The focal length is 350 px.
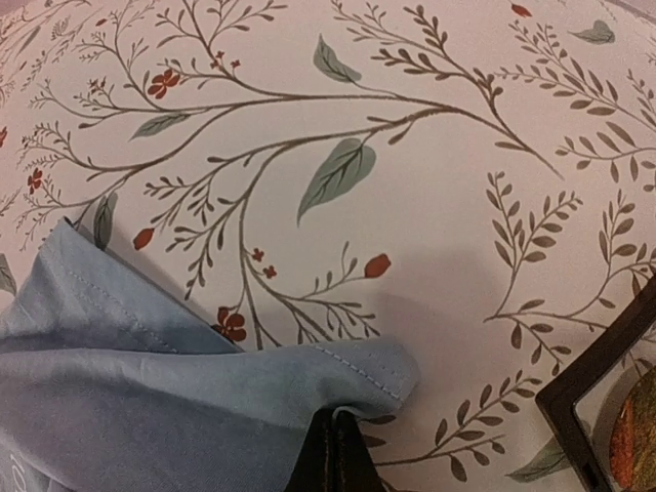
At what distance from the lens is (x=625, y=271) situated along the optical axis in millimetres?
88

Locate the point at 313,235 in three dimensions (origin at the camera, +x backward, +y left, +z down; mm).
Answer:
(-107, 5, -3)

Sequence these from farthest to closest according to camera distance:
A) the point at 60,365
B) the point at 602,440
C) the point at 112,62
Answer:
the point at 112,62, the point at 60,365, the point at 602,440

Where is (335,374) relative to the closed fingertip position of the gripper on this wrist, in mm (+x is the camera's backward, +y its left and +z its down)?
(-1, 0, -15)

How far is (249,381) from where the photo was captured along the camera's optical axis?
0.098 metres

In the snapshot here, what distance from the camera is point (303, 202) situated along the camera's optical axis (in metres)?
0.109

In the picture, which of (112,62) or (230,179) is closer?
(230,179)

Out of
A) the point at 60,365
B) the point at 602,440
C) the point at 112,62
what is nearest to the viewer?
the point at 602,440

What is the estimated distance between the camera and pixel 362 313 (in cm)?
10.0

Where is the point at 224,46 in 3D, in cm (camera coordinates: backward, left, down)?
(-12.6, 4.4, -8.3)

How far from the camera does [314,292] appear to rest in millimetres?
104

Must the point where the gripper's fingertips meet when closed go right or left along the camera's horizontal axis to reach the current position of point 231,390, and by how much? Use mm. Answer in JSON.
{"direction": "left", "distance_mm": 32}

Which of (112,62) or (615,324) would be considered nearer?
(615,324)

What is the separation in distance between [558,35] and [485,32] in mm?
34

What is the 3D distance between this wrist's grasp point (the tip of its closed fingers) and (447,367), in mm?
37

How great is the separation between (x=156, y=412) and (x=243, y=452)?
0.034m

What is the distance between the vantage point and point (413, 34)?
114 mm

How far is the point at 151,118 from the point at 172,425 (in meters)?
0.119

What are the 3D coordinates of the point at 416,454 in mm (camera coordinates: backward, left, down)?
(-90, -26, 64)

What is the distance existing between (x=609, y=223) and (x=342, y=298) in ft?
0.308

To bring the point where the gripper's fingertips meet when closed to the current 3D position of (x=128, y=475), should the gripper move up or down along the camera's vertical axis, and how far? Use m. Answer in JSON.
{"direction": "down", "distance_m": 0.037}

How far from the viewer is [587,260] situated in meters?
0.091

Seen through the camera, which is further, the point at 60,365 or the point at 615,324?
the point at 60,365

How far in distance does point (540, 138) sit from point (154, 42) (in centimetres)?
17.2

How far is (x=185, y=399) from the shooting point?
10.1 centimetres

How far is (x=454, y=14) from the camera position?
0.113 metres

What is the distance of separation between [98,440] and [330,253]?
4.70 inches
